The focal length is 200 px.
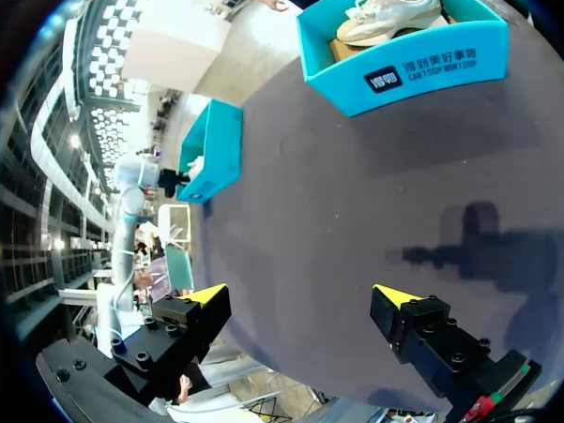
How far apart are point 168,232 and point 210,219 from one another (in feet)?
5.918

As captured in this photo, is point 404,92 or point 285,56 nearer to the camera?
point 404,92

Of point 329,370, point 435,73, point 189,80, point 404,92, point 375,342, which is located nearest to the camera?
point 435,73

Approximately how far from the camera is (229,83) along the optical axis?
2972 millimetres

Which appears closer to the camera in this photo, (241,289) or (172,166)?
(241,289)

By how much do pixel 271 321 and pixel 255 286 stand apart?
114mm

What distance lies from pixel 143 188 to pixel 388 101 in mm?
862

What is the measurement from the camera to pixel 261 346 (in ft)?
1.748

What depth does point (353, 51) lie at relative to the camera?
0.342m

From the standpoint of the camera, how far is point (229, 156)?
628mm

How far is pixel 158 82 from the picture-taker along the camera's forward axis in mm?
4514

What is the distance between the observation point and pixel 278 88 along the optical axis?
549mm

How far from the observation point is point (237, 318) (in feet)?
2.082

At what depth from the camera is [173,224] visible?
421.5 centimetres

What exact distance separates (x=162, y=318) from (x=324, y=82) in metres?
0.341

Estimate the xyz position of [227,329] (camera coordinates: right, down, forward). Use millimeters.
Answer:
(-241, 492, 703)

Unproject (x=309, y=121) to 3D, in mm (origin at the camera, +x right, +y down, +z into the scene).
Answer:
(62, -220, 442)

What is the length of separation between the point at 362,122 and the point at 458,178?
21.2cm

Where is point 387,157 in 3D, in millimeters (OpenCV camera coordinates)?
(182, -98, 302)

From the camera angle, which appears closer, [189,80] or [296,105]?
[296,105]

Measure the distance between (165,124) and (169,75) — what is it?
2379 mm

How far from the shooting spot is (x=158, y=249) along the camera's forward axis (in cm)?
437.7

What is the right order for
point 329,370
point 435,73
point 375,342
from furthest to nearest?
1. point 329,370
2. point 375,342
3. point 435,73
